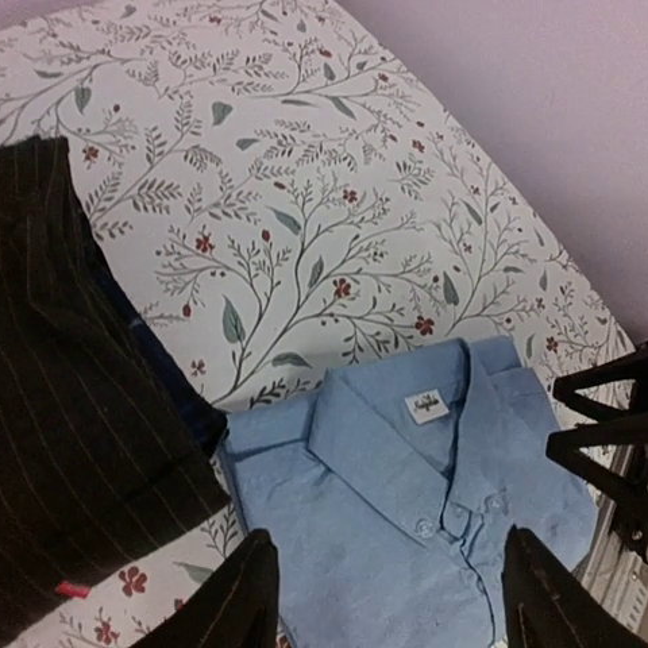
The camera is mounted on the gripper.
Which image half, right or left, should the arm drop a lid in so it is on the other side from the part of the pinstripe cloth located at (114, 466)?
right
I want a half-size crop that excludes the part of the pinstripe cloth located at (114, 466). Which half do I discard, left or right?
left
